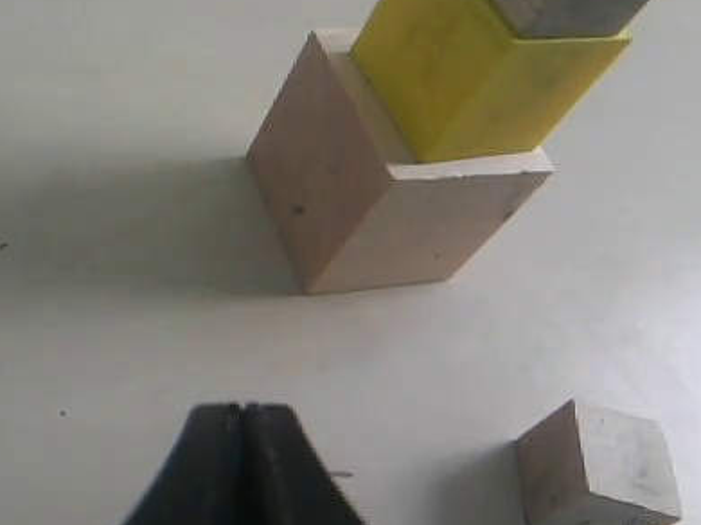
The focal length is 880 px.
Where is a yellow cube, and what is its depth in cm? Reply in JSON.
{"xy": [470, 60], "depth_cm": 29.7}
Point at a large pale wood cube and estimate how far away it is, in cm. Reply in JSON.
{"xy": [389, 204], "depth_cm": 32.8}
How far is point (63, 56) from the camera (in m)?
0.406
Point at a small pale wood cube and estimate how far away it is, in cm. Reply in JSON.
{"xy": [599, 473], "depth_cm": 32.0}
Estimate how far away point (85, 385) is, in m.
0.312
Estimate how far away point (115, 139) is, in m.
0.387
